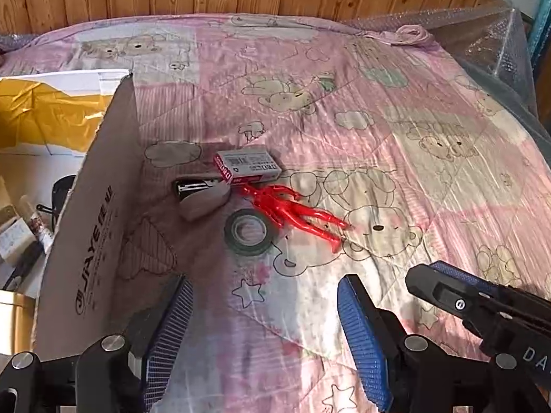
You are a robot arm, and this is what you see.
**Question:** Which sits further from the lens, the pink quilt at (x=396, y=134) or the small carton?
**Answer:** the pink quilt

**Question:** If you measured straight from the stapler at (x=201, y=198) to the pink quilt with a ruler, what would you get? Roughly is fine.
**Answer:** 32 cm

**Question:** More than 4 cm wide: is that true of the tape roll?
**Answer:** yes

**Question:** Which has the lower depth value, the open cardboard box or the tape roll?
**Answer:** the open cardboard box

